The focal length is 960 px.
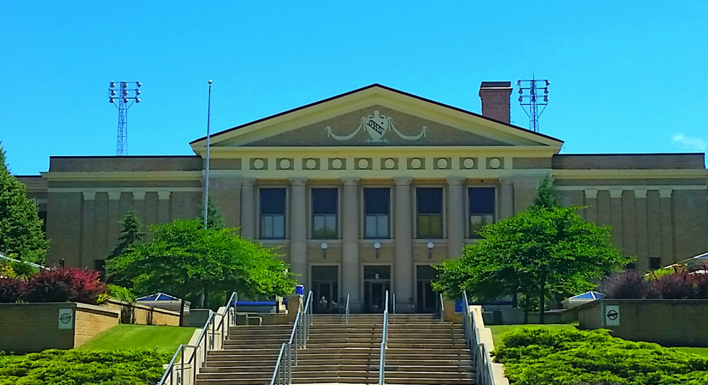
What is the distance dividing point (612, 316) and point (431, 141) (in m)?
25.8

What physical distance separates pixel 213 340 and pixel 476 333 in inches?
263

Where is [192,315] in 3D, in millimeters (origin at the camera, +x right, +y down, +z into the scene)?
(-4969, 3772, 29597)

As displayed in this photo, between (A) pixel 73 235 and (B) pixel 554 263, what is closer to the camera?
(B) pixel 554 263

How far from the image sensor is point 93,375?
19272 mm

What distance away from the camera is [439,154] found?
48808 mm

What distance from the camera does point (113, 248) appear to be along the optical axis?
168 feet

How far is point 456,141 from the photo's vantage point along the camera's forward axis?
49.1 metres

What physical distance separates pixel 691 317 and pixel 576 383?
703cm

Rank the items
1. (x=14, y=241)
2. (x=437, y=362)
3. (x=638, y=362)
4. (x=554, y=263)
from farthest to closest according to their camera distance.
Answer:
(x=14, y=241), (x=554, y=263), (x=437, y=362), (x=638, y=362)

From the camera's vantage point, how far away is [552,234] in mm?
29742

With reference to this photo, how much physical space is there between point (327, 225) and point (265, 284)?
1775cm

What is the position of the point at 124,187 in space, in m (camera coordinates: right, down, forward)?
(-12.26, -0.26, 51.60)

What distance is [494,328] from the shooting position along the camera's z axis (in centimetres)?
2611

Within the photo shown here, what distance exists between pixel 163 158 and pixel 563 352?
34799mm

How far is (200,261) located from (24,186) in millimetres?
22286

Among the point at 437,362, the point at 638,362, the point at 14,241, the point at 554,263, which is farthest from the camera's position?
the point at 14,241

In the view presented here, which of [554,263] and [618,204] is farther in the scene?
[618,204]

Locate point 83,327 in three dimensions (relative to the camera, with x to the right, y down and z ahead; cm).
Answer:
(-688, 344, 2453)

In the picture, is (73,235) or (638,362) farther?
(73,235)

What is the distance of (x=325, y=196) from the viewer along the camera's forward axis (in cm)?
4991

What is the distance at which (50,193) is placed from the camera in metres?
51.8

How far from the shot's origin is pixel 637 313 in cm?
2414
